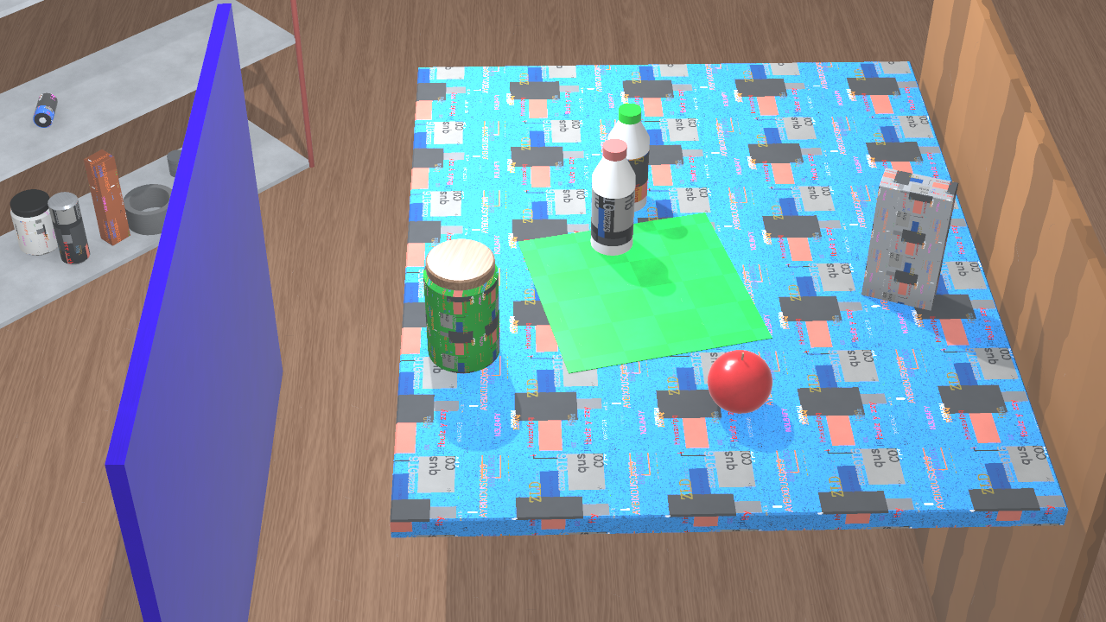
**How far off is the bottle at (613,200) from whoever took this picture, in metres? Number only.**
2.07

**Can you tell me whether the jar at (461,306) or point (221,489) is closer to the camera?**
jar at (461,306)

**Is the box at (908,238) more distant from the camera than 1m? Write 1 for yes and 0 for no.**
1

